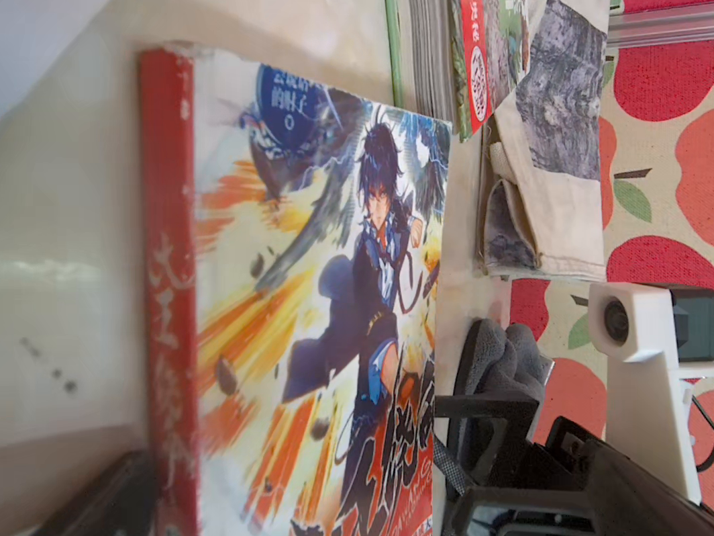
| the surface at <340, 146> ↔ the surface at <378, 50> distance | 88 mm |
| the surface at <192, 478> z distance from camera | 97 mm |
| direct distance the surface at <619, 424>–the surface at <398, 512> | 99 mm |
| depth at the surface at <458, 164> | 325 mm |
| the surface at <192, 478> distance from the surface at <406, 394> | 107 mm |
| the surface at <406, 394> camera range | 190 mm |
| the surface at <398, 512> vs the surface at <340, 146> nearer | the surface at <340, 146> |
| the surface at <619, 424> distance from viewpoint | 195 mm |
